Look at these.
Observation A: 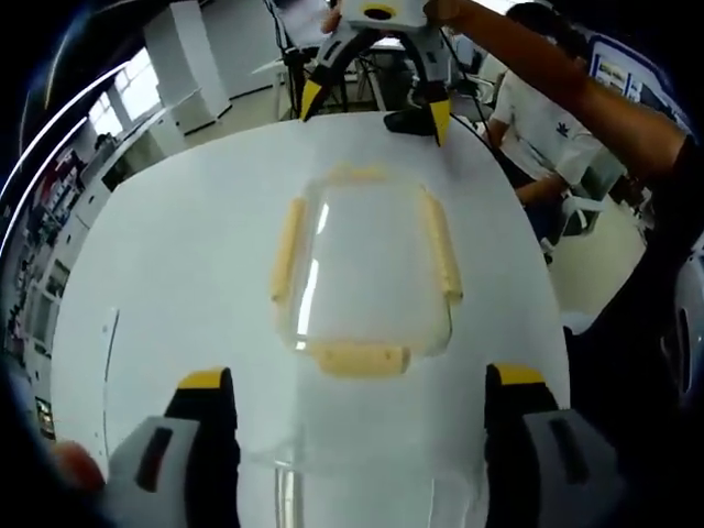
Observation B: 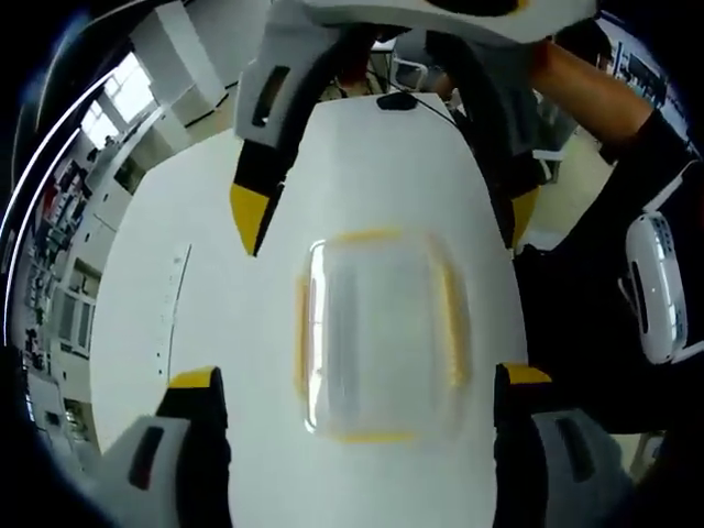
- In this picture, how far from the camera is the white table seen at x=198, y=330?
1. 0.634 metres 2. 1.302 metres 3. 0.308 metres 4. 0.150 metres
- 3.
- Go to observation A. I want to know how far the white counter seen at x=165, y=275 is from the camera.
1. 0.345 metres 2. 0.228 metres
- 2.
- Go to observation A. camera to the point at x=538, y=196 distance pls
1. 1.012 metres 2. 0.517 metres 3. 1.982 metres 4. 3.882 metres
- 2.
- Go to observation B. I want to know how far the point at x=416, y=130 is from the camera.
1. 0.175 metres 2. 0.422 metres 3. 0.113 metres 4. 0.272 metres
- 2.
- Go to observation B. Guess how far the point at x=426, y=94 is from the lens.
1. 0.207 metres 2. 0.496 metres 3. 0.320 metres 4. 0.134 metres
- 2.
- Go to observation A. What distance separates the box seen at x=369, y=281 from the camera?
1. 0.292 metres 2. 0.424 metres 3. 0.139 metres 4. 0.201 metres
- 4.
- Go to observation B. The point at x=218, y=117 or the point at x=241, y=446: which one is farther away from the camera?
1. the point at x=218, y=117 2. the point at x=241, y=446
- 1.
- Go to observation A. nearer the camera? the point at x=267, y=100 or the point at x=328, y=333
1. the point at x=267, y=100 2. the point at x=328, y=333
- 2.
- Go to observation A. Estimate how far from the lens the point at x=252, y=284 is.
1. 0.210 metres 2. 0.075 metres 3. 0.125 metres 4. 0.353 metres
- 1.
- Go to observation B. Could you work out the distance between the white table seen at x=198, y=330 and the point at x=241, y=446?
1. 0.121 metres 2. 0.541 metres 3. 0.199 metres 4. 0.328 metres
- 3.
